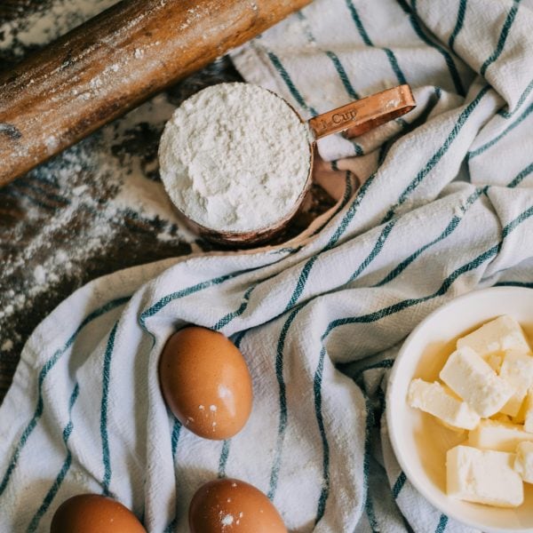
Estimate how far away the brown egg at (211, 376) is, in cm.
56.1
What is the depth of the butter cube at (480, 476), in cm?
54.1
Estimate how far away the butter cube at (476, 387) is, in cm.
54.1
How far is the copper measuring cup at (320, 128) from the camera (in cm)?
57.5
